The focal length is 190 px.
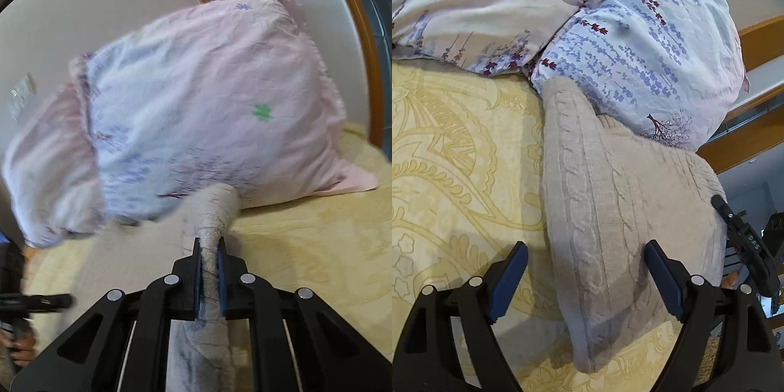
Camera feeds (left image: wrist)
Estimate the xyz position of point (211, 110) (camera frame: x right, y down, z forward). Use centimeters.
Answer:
(1.7, -10.0, 20.2)

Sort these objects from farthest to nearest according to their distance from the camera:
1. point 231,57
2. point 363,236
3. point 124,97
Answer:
point 124,97
point 231,57
point 363,236

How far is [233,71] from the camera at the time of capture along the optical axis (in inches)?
7.28

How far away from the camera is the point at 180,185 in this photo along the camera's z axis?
0.810ft

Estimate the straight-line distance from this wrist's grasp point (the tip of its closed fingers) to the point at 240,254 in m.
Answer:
0.096

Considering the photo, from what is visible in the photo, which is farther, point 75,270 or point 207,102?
point 75,270

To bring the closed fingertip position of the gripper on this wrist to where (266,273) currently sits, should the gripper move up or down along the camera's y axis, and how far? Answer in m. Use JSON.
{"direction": "down", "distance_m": 0.047}

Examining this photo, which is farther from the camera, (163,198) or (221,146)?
(163,198)

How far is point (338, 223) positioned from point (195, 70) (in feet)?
0.863

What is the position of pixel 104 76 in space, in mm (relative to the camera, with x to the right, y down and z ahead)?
(-176, -222, 265)

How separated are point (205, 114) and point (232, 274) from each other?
18.4 cm

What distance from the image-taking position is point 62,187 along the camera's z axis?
34.9cm

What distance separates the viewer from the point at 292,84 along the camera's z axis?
177mm

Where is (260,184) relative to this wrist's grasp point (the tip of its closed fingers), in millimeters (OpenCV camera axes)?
(68, -52, 89)

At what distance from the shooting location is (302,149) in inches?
7.82

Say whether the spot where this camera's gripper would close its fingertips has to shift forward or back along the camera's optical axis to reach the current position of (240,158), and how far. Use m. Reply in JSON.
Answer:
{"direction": "forward", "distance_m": 0.082}

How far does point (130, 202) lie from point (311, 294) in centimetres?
27.7

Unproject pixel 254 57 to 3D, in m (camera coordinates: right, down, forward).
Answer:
(0.069, -0.173, 0.176)

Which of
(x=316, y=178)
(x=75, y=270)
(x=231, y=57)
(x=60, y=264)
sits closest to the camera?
(x=231, y=57)

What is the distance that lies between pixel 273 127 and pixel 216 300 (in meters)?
0.186

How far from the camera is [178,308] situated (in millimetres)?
63

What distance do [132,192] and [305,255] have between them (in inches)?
9.99

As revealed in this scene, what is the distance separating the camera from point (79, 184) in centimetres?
34.9

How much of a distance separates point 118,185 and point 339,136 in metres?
0.381

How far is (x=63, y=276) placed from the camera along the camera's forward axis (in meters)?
0.295

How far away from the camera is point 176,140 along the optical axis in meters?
0.225

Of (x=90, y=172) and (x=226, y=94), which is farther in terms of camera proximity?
(x=90, y=172)
